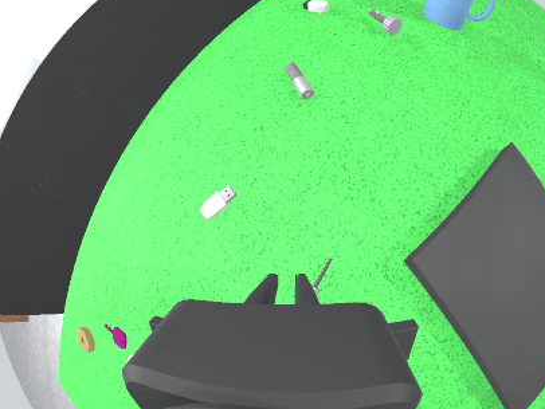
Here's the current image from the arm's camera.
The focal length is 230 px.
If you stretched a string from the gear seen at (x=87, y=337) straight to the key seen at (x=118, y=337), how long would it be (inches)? 2.9
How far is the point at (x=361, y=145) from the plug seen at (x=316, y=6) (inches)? 9.8
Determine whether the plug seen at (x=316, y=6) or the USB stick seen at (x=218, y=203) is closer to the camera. USB stick
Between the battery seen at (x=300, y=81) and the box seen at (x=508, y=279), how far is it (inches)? 10.8
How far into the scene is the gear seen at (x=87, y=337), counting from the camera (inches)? 8.4
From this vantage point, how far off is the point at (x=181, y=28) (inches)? 16.2
